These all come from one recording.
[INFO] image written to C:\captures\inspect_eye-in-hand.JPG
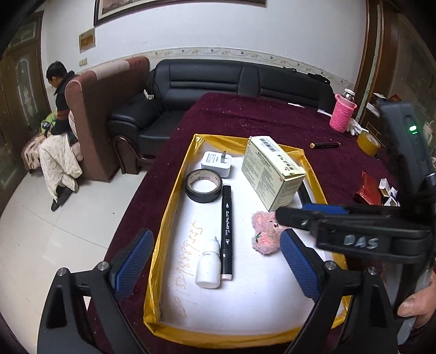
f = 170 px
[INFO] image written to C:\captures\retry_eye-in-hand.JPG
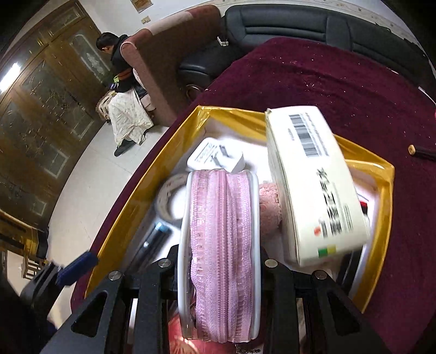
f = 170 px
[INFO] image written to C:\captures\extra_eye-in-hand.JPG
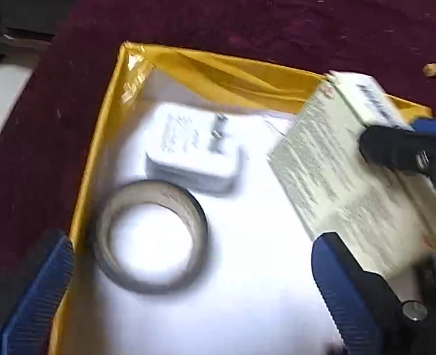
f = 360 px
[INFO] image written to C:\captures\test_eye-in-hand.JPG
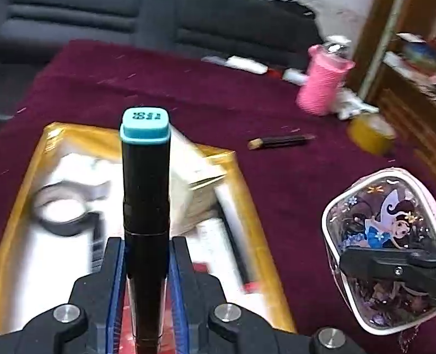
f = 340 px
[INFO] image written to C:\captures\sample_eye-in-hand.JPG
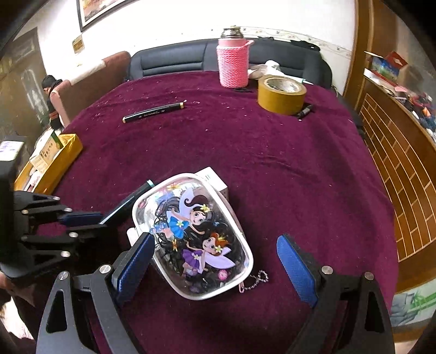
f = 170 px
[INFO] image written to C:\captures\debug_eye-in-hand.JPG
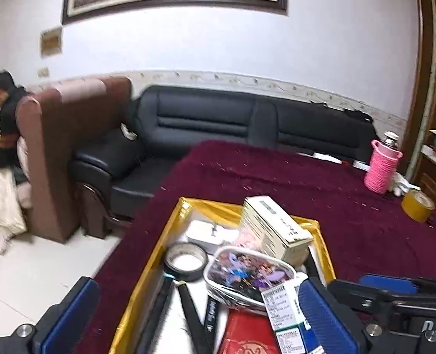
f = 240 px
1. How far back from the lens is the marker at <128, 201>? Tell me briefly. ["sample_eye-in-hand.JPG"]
Around 17.3 centimeters.
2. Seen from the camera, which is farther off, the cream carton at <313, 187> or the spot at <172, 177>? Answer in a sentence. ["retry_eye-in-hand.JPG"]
It's the spot at <172, 177>.
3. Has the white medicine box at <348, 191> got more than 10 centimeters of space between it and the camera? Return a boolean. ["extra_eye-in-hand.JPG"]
true
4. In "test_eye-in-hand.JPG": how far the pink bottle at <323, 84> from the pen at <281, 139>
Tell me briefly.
Close to 22.5 centimeters.
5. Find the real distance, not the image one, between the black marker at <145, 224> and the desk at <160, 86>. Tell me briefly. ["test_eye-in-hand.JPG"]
Straight line: 55.0 centimeters.
